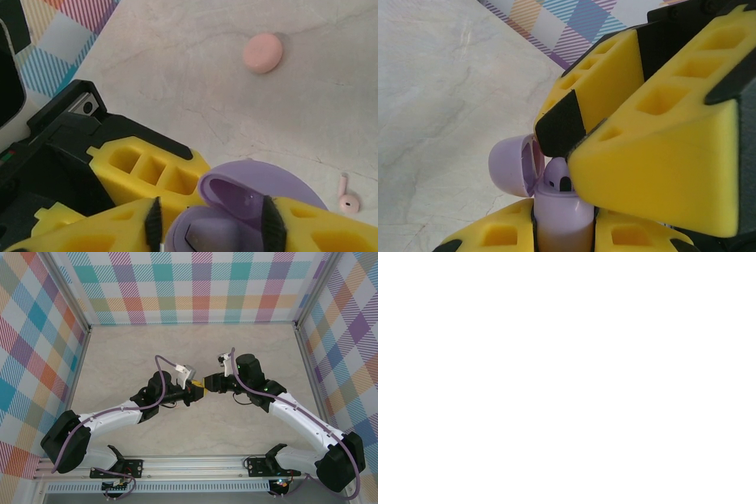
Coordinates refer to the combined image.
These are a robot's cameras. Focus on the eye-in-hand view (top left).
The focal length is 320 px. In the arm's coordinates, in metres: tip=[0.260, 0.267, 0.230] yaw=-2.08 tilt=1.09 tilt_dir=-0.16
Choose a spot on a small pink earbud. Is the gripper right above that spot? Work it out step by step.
Small pink earbud: at (347, 202)
Going straight down, the gripper lands at: (224, 217)
Gap right in the image ≈ -0.003 m
Gap up in the image ≈ 0.037 m
Image right, in the arm's axes = (cos(yaw), sin(yaw)) = (cos(-2.08), sin(-2.08)) = (-0.487, -0.873)
Image up, in the arm's axes = (-sin(yaw), cos(yaw)) = (0.873, -0.487)
Move = gap right × image right + gap up × image up = -0.003 × (-0.487, -0.873) + 0.037 × (0.873, -0.487) = (0.034, -0.015) m
New position = tip + move = (0.260, 0.267) + (0.034, -0.015) = (0.294, 0.252) m
Distance to move = √(0.034² + (-0.015)²) = 0.037 m
Lined up (within 0.02 m)? 0.037 ≥ 0.02, so no
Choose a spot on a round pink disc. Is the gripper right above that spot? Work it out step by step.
Round pink disc: at (263, 53)
Going straight down, the gripper lands at: (224, 217)
Gap right in the image ≈ -0.056 m, ignoring height (the point only appears right of the landing spot because of the viewpoint)
Gap up in the image ≈ 0.208 m
Image right, in the arm's axes = (cos(yaw), sin(yaw)) = (cos(-2.08), sin(-2.08)) = (-0.487, -0.873)
Image up, in the arm's axes = (-sin(yaw), cos(yaw)) = (0.873, -0.487)
Move = gap right × image right + gap up × image up = -0.056 × (-0.487, -0.873) + 0.208 × (0.873, -0.487) = (0.209, -0.052) m
New position = tip + move = (0.260, 0.267) + (0.209, -0.052) = (0.469, 0.215) m
Distance to move = √(0.209² + (-0.052)²) = 0.215 m
Lined up (within 0.02 m)? 0.215 ≥ 0.02, so no
